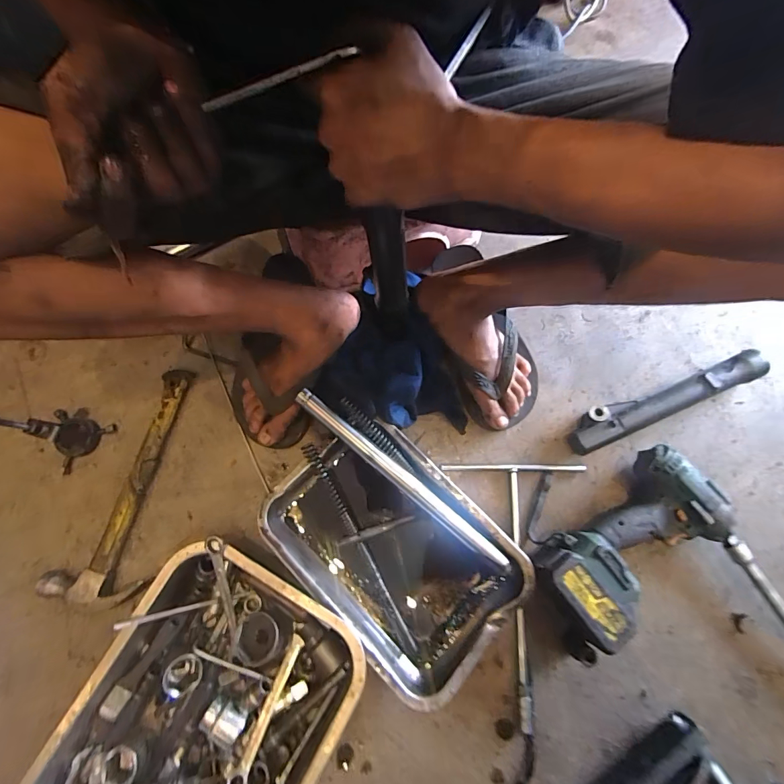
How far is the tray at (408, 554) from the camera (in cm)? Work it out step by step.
Edge pixels: (297, 469), (483, 655)
Actual span across the view ≈ 33.2 cm
Span in pixels = √((483 − 297)² + (655 − 469)²) = 263 px
Focal length ≈ 400 px
Depth = focal length × actual span ÷ span in pixels = 400 × 33.2 ÷ 263 = 50.5 cm
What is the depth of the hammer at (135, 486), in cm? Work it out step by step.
Edge pixels: (195, 373), (58, 597)
Actual span across the view ≈ 35.7 cm
Span in pixels = √((195 − 58)² + (597 − 373)²) = 263 px
Depth = focal length × actual span ÷ span in pixels = 400 × 35.7 ÷ 263 = 54.3 cm
